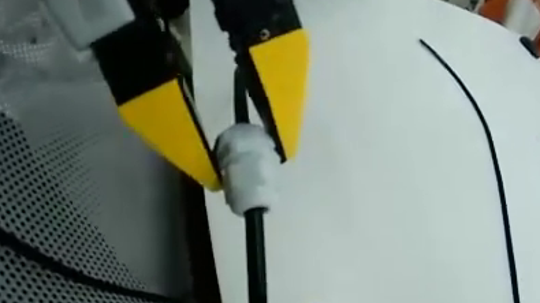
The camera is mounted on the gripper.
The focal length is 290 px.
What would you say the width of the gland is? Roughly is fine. 22 mm
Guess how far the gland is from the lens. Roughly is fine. 100 mm
